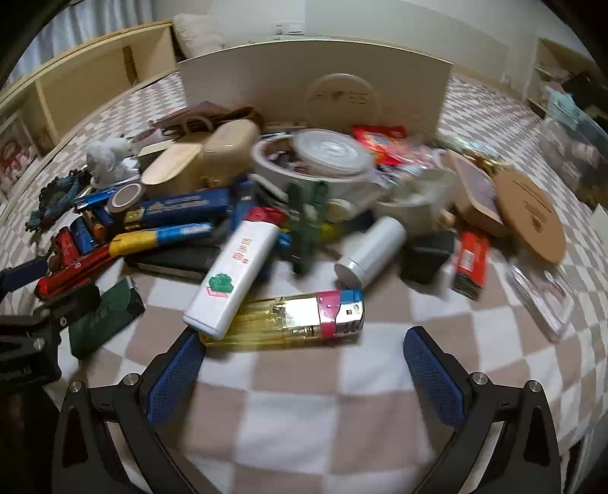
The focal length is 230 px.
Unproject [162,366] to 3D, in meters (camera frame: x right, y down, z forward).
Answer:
(-0.056, 0.041, 0.072)

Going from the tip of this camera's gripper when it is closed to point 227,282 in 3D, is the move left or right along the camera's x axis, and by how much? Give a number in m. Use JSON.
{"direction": "left", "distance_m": 0.039}

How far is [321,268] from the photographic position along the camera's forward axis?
13.5 cm

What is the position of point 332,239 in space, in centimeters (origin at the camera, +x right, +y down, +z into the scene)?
(1.6, -1.3, 14.6)

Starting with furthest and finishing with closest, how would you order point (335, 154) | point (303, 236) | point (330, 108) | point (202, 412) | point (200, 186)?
point (330, 108) → point (200, 186) → point (335, 154) → point (303, 236) → point (202, 412)

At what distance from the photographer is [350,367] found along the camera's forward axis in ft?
0.329

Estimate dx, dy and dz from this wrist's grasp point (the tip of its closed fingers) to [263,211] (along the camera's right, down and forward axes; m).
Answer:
(-0.027, -0.067, 0.009)

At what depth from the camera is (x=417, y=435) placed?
0.249ft

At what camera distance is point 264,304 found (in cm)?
11.3

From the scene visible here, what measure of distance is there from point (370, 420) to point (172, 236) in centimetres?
15.1

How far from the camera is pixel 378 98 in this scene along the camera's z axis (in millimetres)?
203

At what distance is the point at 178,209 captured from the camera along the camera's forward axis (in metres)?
0.140

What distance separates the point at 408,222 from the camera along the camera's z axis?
0.404ft

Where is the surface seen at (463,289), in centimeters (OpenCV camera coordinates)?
(9.9, 1.8, 12.4)

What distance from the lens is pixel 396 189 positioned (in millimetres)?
134

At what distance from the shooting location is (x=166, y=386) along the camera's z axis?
0.219ft

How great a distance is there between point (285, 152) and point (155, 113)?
1.546 feet

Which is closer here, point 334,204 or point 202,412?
point 202,412

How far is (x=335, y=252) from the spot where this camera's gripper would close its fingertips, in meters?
0.046

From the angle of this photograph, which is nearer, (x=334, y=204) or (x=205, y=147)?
(x=334, y=204)

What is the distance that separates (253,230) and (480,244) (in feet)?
0.518

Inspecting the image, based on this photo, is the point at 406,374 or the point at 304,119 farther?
the point at 304,119

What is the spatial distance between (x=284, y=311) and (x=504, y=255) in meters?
0.172

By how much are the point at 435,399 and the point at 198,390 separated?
10.5 centimetres

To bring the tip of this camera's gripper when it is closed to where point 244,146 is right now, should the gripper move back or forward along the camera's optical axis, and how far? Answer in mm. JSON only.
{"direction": "forward", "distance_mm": 39}

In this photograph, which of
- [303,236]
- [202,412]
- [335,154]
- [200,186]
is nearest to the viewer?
[202,412]

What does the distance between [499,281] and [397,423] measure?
12.3cm
